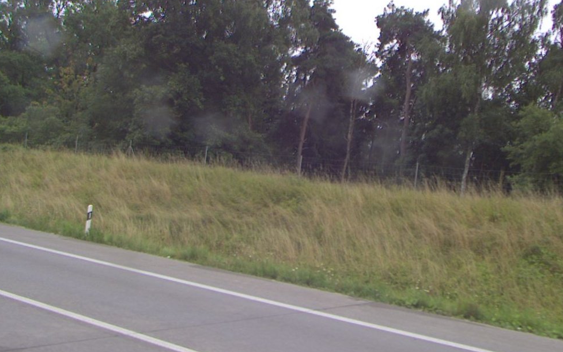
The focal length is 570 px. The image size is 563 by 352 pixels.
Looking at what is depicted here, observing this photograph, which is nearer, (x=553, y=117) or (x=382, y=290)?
(x=382, y=290)

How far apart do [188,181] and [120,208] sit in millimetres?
3083

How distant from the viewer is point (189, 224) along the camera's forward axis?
21.5 m

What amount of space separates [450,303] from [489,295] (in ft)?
7.78

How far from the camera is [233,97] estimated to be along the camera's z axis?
3944 centimetres

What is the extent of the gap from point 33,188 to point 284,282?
18523 mm

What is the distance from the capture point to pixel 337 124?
194ft

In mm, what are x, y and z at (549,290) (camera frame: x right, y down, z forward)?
(6907, 2815, 14254)

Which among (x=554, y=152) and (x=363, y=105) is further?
(x=363, y=105)

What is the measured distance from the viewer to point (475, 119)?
1589 inches

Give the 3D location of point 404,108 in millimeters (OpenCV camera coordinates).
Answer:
(11429, -6037, 52938)

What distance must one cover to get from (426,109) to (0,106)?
3663cm

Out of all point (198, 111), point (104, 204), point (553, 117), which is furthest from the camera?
point (198, 111)

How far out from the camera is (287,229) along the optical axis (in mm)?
20107

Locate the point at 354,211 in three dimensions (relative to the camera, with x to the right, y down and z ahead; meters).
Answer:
(2.56, 1.21, 19.84)

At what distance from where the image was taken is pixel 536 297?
46.6ft

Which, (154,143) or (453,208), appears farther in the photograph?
(154,143)

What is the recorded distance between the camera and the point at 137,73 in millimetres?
46335

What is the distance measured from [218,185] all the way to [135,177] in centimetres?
410

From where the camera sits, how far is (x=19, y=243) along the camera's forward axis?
46.5 feet

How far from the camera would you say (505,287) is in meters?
14.8

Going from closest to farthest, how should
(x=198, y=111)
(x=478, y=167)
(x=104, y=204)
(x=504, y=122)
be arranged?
(x=104, y=204), (x=198, y=111), (x=504, y=122), (x=478, y=167)

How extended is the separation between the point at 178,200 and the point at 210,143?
533 inches
